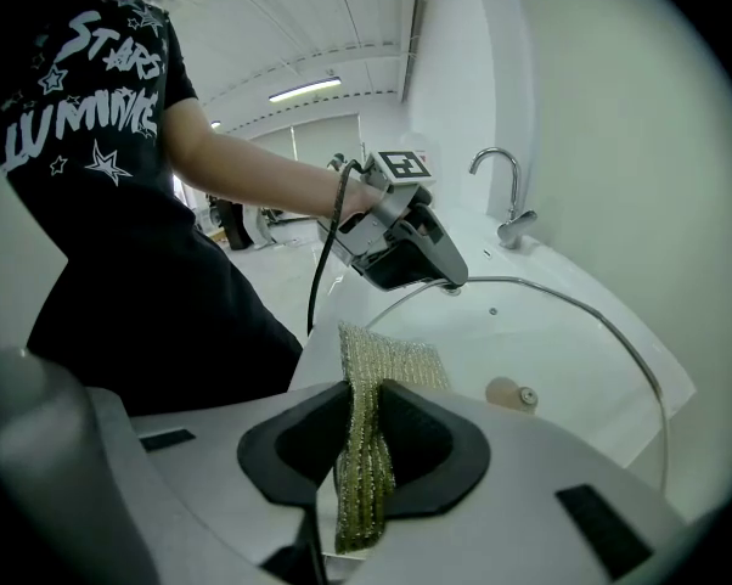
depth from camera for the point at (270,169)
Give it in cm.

16.8

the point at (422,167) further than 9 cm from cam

yes

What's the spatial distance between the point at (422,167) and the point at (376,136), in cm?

449.9

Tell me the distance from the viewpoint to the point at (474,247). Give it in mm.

517

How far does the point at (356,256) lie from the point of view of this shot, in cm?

18.3

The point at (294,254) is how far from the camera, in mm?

2669

